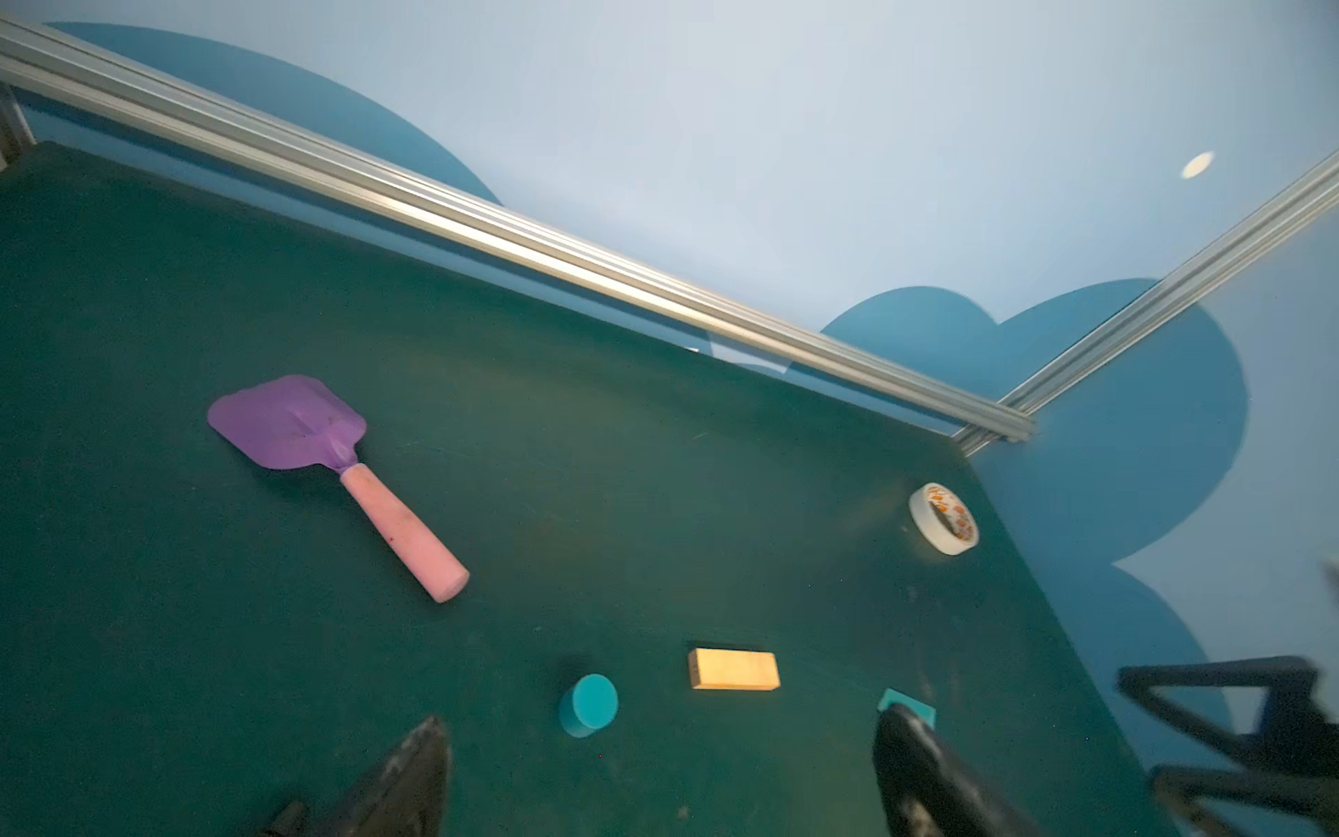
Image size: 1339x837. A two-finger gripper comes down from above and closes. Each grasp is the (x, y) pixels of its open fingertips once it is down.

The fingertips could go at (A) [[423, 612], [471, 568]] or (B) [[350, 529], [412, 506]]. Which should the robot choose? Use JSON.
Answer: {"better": "B", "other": "off_balance"}

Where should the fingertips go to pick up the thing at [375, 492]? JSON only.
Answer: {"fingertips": [[324, 504], [381, 472]]}

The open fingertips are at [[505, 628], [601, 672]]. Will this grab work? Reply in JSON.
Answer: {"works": false, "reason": "slips"}

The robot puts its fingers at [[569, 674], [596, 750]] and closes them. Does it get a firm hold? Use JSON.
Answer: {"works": true}

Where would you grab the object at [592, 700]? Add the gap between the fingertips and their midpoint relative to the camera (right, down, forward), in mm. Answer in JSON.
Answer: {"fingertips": [[565, 672], [600, 751]], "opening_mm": 50, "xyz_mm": [-51, 150, 308]}

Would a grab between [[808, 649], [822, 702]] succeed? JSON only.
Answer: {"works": false, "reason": "misses"}

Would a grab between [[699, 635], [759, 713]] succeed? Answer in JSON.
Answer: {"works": true}

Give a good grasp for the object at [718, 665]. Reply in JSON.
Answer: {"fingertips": [[727, 641], [736, 706]]}

